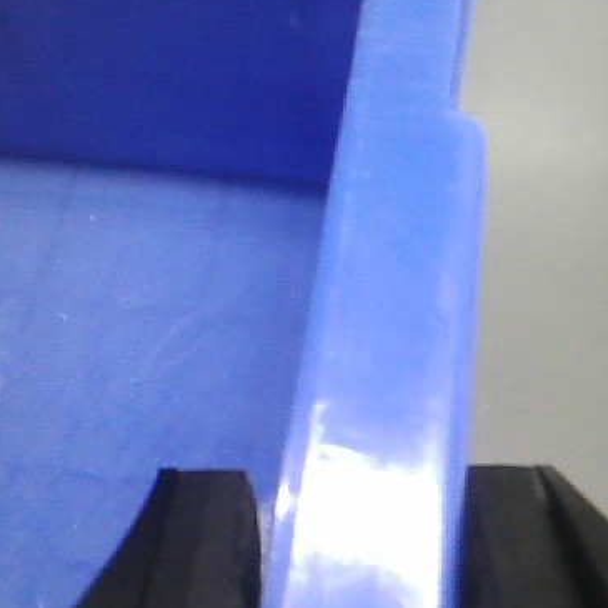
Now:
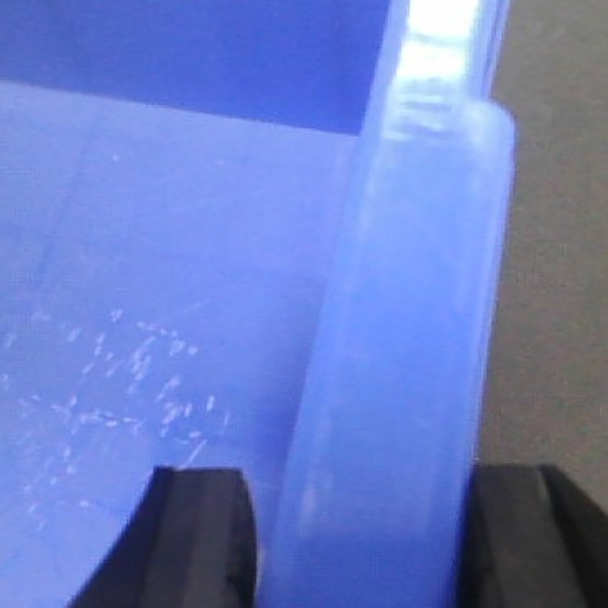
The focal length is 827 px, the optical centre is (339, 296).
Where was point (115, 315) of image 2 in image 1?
[97, 374]
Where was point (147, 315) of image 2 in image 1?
[134, 371]
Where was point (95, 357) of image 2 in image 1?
[84, 414]
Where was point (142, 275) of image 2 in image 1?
[128, 331]
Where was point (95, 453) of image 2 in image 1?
[87, 511]
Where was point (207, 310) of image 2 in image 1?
[193, 364]
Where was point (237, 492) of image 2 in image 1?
on the gripper
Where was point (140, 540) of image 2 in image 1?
on the gripper
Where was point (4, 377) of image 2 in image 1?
out of view
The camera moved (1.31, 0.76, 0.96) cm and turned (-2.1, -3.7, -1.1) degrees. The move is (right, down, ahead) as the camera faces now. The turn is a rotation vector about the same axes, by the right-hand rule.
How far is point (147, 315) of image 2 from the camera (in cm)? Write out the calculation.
Match in image 1: (134, 371)
Lens distortion: small
With the camera's turn undone = (134, 371) rotated by (2.1, 3.7, 1.1) degrees = (189, 336)
Shift in x = 189 - 147 = 42 px
Pixels from centre = 189 - 339 = -150 px
Depth = (focal length * move right - pixels from centre * move ahead) / shift = (827 * 1.31 - (-150) * 0.96) / 42 = (1083.37 - (-144)) / 42 = 1227.37 / 42 = 29.2 cm
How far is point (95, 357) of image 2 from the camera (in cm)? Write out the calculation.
Match in image 1: (84, 414)
Lens distortion: small
With the camera's turn undone = (84, 414) rotated by (2.1, 3.7, 1.1) degrees = (141, 377)
Shift in x = 141 - 95 = 46 px
Pixels from centre = 141 - 339 = -198 px
Depth = (focal length * move right - pixels from centre * move ahead) / shift = (827 * 1.31 - (-198) * 0.96) / 46 = (1083.37 - (-190.08)) / 46 = 1273.45 / 46 = 27.7 cm
